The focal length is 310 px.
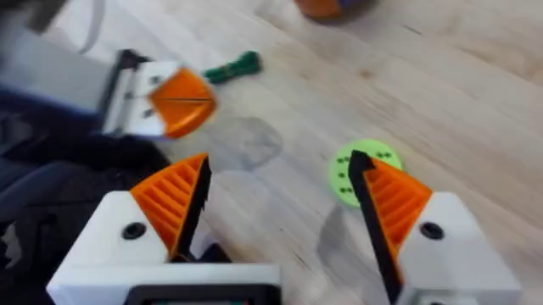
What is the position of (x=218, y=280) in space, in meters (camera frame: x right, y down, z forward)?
(-0.025, 0.059, 0.137)

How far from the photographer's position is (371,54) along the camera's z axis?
0.439 meters

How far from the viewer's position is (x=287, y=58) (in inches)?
19.42

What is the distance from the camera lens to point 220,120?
0.515 metres

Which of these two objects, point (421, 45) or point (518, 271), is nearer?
point (518, 271)

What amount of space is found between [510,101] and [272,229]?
1.081 feet

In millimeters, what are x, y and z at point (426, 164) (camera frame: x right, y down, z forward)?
(182, 20, 374)

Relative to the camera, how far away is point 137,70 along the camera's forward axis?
34.7 cm

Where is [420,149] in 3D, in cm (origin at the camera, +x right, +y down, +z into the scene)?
(17.8, 0.2, 38.1)

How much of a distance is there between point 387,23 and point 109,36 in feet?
1.962

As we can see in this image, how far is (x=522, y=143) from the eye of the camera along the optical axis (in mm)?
340

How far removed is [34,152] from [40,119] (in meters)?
0.066

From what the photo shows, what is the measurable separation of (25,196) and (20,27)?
30.9 cm

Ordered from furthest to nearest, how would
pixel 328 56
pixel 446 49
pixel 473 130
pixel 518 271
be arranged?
pixel 328 56 → pixel 446 49 → pixel 473 130 → pixel 518 271

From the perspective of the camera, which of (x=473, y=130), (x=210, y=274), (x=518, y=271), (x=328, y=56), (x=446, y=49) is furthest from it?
(x=328, y=56)

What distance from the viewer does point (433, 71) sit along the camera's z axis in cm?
39.8

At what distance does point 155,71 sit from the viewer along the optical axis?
340 millimetres

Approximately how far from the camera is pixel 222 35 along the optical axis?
56.3 centimetres

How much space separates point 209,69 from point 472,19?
1.323 ft

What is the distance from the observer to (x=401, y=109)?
40.2 cm

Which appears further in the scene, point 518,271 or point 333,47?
point 333,47

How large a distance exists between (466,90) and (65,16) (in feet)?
3.016
